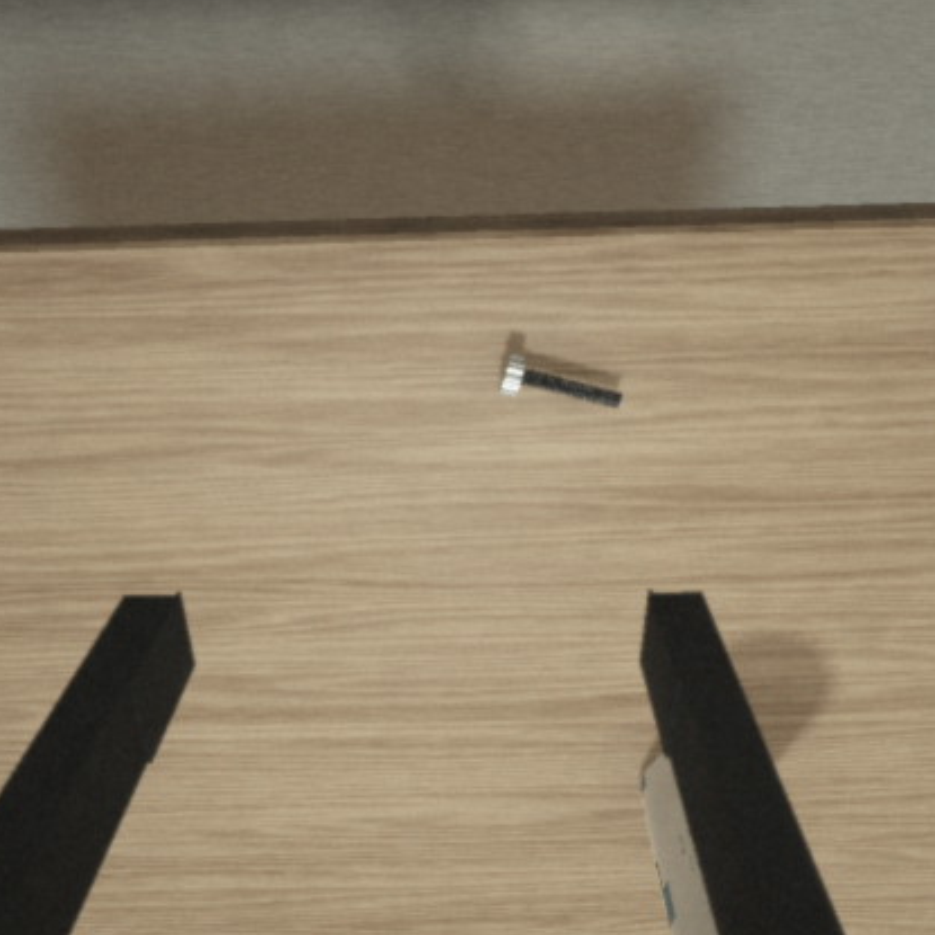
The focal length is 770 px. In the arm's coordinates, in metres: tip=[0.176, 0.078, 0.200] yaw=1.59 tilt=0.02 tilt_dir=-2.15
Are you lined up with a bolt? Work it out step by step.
Bolt: at (550, 384)
Spot straight below the gripper: (448, 365)
Gap right in the image ≈ 0.034 m
Gap up in the image ≈ -0.003 m
Image right, in the arm's axes = (cos(yaw), sin(yaw)) = (cos(1.59), sin(1.59)) = (-0.019, 1.000)
Image up, in the arm's axes = (-sin(yaw), cos(yaw)) = (-1.000, -0.019)
Move = gap right * image right + gap up * image up = 0.034 * (-0.019, 1.000) + (-0.003) * (-1.000, -0.019) = (0.002, 0.034) m
Target = tip + move = (0.176, 0.078) + (0.002, 0.034) = (0.178, 0.112) m
Length of the move = sqrt(0.002^2 + 0.034^2) = 0.034 m
Lined up (within 0.02 m)? 0.034 >= 0.02, so no
